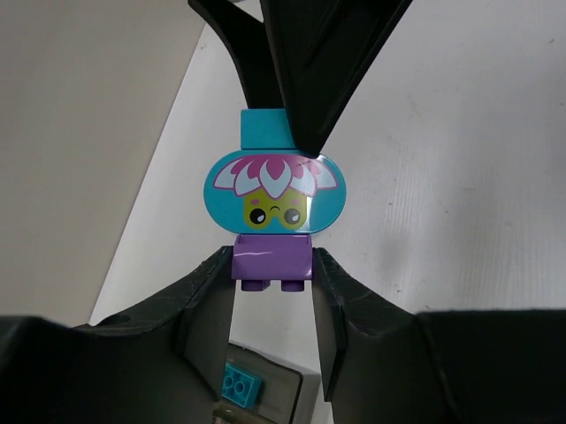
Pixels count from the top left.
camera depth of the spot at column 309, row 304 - 16.4 inches
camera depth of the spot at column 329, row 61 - 5.7 inches
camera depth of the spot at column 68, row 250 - 21.1 inches
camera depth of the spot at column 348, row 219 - 17.1 inches
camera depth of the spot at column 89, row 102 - 21.5 inches
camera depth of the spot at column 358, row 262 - 16.1 inches
